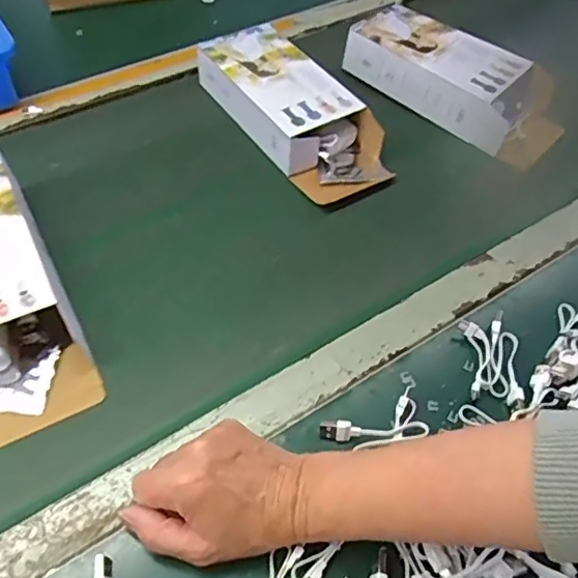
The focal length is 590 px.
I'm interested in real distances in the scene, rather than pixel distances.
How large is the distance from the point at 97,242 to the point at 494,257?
0.379 meters

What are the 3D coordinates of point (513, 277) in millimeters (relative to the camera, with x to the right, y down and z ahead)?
(202, -11, 529)

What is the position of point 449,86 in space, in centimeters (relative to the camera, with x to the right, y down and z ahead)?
(17.2, -21.8, 63.0)

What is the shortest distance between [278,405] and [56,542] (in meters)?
0.173

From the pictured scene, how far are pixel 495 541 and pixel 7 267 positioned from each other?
383mm

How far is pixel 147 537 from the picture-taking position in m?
0.356

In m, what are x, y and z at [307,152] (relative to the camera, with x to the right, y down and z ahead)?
(0.018, -0.137, 0.591)

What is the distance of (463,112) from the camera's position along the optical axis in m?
0.630

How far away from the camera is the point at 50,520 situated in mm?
387

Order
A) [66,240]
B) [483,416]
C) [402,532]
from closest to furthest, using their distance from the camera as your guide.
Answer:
[402,532], [483,416], [66,240]

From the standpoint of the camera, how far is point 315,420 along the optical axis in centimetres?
43.5

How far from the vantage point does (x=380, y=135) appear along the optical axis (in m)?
0.603

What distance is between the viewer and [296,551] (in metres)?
0.367

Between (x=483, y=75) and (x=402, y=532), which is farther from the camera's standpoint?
(x=483, y=75)

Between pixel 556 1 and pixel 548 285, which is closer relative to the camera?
pixel 548 285

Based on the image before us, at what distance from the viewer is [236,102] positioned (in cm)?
62.8

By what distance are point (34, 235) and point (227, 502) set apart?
0.925 ft

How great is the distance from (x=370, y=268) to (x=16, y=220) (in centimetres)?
30.6

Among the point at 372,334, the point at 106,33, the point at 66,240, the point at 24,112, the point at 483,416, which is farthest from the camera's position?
the point at 106,33

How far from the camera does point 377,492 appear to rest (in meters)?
0.332

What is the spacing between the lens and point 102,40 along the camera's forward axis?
74.5 cm

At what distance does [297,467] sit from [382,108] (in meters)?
0.471

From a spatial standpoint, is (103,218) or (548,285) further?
(103,218)
